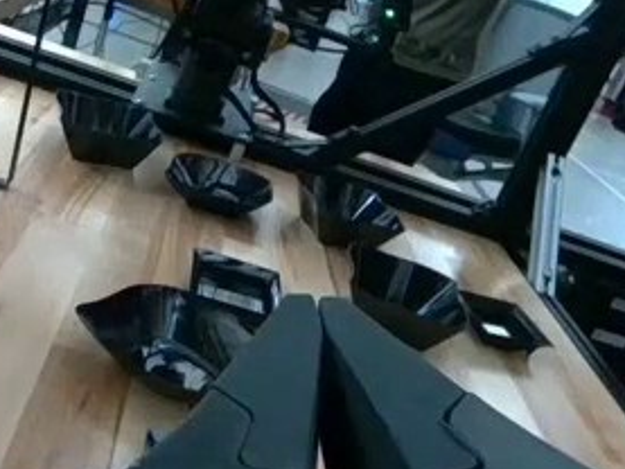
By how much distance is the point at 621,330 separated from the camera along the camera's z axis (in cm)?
95.7

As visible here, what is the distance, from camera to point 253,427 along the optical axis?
2.62 inches

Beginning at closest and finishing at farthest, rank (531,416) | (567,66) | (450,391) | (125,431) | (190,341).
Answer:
(450,391), (125,431), (190,341), (531,416), (567,66)

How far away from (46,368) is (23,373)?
0.013 metres

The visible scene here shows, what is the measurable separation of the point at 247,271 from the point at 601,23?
1.636 feet

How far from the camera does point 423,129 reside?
904 mm

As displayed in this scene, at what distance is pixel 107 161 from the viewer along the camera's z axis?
2.049ft

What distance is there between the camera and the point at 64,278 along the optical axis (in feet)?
1.452

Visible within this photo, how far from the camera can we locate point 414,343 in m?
0.534

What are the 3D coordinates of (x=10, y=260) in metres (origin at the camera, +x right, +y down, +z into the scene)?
(-0.185, 0.016, 0.434)

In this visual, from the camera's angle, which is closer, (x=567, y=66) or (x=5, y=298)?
(x=5, y=298)

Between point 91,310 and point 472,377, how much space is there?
0.933ft

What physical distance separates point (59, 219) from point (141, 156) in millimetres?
146

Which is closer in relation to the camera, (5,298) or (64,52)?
(5,298)

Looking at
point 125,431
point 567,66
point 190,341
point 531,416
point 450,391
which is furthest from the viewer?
point 567,66

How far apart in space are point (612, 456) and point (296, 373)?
49.2 centimetres

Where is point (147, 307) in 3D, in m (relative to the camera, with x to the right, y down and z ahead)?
(-0.090, 0.040, 0.392)

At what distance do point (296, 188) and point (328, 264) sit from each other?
0.165m

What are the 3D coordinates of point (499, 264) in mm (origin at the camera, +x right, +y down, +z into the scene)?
(202, 33, 814)

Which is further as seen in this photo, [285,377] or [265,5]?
[265,5]

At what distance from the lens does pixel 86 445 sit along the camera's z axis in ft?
1.083

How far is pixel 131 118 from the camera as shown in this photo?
0.661 meters

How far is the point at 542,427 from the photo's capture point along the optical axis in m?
0.507
